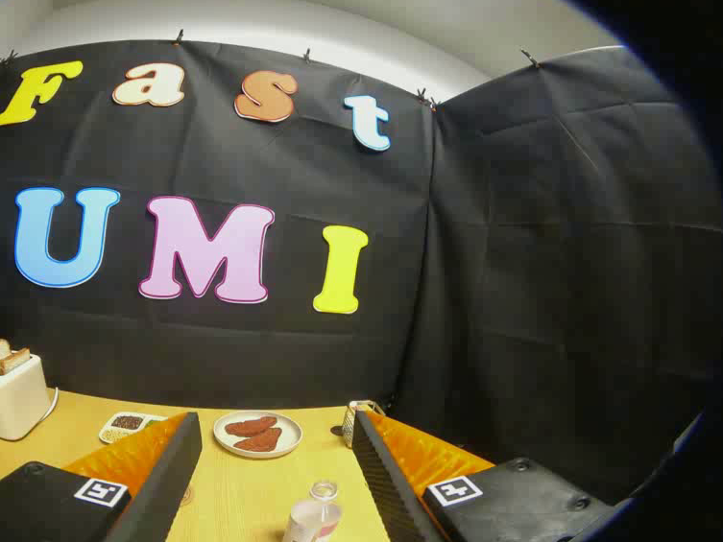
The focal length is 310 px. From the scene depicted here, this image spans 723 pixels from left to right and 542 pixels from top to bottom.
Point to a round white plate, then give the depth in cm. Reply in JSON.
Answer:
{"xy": [257, 434], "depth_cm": 58.1}

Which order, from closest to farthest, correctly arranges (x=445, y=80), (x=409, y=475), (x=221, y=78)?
(x=409, y=475) < (x=221, y=78) < (x=445, y=80)

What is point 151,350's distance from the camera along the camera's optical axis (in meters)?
0.648

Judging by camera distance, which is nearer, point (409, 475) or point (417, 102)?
point (409, 475)

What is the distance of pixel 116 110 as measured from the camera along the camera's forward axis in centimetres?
59.0

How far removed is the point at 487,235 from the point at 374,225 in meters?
0.375

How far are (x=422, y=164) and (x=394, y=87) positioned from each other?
0.419 m

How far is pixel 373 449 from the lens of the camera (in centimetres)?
10.4

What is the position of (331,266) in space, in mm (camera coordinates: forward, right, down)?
(920, -86, -16)

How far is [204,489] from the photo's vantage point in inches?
13.93

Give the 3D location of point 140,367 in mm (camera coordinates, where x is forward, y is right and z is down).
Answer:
(628, -557, 290)

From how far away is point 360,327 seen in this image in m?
0.969

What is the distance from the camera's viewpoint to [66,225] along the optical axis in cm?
53.3

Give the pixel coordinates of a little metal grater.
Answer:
[349, 432]

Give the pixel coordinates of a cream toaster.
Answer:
(5, 397)

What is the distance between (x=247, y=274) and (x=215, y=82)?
0.724m

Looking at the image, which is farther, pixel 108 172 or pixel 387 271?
pixel 387 271

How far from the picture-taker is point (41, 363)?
46.9 centimetres

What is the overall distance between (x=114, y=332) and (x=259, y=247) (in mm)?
474

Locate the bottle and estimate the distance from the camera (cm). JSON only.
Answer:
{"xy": [312, 523], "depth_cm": 22.9}

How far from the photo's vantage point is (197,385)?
27.81 inches
